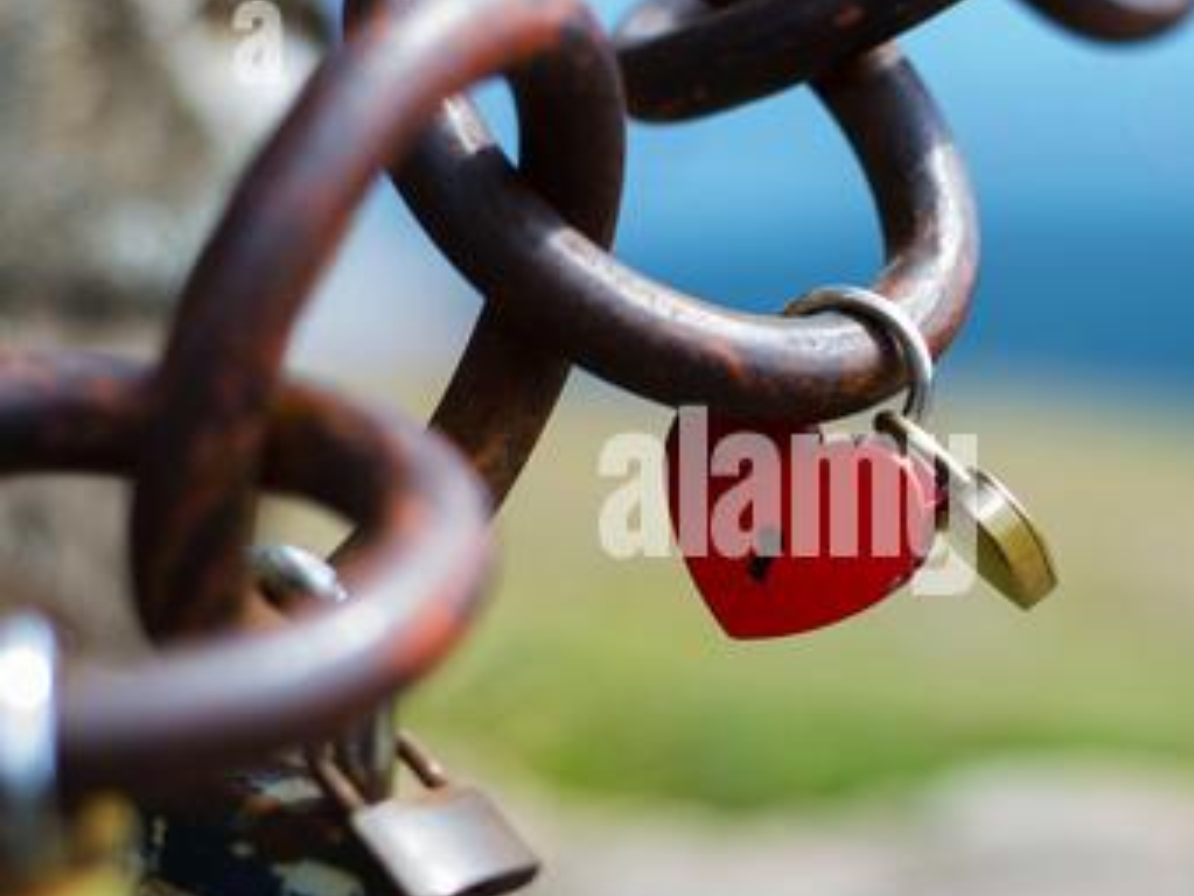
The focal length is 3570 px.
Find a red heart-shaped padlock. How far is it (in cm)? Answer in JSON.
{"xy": [793, 523], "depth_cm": 43.7}
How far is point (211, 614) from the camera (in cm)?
34.0
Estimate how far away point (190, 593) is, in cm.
33.9
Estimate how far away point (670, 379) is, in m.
0.393
